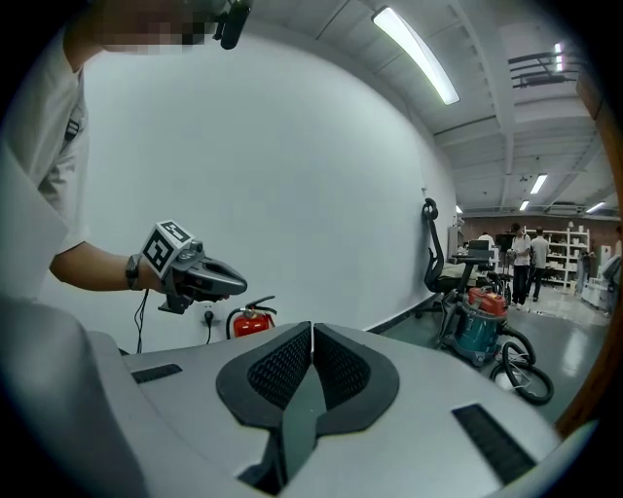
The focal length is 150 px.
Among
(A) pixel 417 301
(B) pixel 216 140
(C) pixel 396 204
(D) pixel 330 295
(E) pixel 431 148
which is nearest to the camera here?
(B) pixel 216 140

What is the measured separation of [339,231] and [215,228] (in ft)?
1.892

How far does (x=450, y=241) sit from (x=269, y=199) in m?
2.624

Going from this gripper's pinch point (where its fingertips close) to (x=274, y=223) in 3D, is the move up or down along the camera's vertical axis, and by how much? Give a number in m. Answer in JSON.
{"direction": "up", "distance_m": 0.166}

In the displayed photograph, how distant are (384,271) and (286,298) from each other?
733 mm

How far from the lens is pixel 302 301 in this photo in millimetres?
688

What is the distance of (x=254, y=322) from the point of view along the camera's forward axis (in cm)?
46.1

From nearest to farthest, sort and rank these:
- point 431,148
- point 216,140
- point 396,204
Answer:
point 216,140, point 396,204, point 431,148

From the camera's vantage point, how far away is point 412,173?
3.852 ft

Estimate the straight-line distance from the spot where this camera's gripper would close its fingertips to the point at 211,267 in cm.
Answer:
25.4

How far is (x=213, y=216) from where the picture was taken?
482 mm

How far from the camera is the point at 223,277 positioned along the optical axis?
8.99 inches

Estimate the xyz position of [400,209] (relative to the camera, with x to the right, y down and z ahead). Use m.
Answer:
(0.704, -0.328, 1.063)

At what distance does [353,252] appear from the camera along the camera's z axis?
830 millimetres

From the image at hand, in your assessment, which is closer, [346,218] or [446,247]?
[346,218]

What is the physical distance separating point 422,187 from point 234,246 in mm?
1808

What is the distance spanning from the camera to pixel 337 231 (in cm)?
76.1

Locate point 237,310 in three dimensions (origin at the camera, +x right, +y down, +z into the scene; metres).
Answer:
(-0.278, 0.222, 0.476)

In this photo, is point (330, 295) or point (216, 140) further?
point (330, 295)

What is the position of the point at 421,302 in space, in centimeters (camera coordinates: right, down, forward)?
(126.4, 60.7, 142.8)

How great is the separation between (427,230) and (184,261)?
190.7 cm

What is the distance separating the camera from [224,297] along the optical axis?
0.243 metres

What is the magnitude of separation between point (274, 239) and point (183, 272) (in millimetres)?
428

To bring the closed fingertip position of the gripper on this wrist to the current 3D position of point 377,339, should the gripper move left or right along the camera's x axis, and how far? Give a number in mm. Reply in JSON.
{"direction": "right", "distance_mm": 45}

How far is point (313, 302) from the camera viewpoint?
0.720 meters

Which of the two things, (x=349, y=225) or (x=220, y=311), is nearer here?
(x=220, y=311)

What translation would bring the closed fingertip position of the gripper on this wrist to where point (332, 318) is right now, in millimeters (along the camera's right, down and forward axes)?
(115, 339, 681)
